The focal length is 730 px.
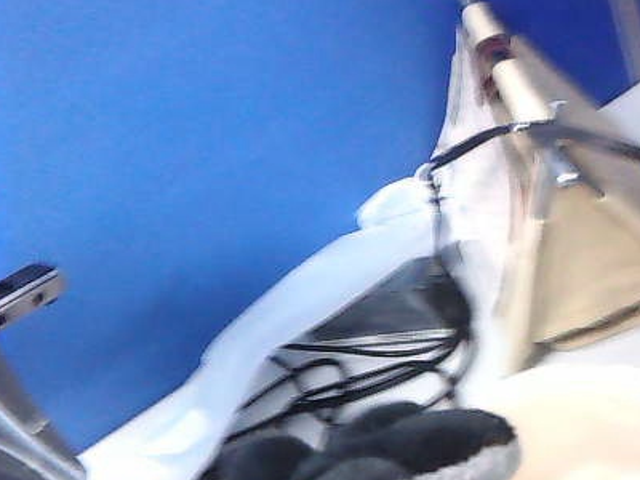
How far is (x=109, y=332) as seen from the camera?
521mm

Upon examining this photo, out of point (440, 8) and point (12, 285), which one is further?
point (440, 8)

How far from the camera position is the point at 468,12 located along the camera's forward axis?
467 millimetres

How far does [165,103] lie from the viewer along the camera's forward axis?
468mm

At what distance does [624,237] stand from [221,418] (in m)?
0.25

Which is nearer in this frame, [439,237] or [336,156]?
[439,237]

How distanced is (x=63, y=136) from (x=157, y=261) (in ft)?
0.36

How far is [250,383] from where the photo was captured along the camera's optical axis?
0.43 meters

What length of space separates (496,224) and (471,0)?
18.0 cm

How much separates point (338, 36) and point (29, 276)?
0.28 m

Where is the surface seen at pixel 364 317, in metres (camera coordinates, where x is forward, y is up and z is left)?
(0.473, -0.050, -0.029)

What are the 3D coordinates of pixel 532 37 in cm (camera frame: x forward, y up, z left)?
(53.9, 14.8, -15.5)

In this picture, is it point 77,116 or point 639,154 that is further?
point 77,116

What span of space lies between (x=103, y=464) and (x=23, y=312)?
0.911ft

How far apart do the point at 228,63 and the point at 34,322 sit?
0.22 meters

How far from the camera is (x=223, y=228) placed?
0.52m

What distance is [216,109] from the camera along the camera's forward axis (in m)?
0.48

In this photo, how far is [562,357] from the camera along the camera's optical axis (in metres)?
0.42

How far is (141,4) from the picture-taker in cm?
43.8

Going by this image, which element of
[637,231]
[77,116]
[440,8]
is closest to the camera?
[637,231]

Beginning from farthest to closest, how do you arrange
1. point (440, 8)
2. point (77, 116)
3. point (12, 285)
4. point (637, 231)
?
point (440, 8) > point (77, 116) > point (637, 231) > point (12, 285)

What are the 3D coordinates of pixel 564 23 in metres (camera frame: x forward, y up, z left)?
(0.543, 0.159, -0.179)

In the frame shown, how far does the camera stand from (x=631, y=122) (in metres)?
0.55
